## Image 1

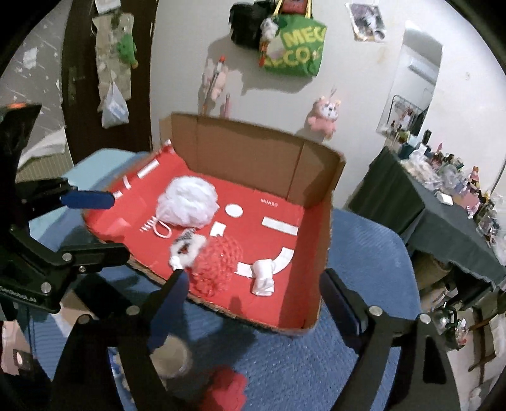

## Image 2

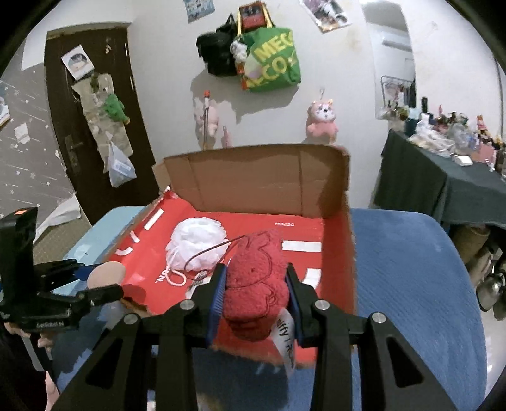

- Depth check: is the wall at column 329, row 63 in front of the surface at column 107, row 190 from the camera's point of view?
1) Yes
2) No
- 1
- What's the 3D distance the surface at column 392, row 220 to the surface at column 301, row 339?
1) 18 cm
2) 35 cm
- 2
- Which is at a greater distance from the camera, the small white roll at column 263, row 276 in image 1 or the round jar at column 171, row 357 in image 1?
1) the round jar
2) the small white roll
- 2
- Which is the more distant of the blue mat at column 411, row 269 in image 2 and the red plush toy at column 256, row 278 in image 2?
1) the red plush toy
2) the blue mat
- 2
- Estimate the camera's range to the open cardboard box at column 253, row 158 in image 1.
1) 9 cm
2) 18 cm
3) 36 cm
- 3
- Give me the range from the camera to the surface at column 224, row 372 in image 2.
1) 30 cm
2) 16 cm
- 2
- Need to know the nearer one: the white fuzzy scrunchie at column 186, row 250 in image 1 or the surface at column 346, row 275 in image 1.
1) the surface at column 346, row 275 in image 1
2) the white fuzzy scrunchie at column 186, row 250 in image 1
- 2
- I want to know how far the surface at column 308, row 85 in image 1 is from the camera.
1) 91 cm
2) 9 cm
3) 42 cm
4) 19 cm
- 1
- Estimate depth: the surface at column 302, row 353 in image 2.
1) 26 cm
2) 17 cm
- 2
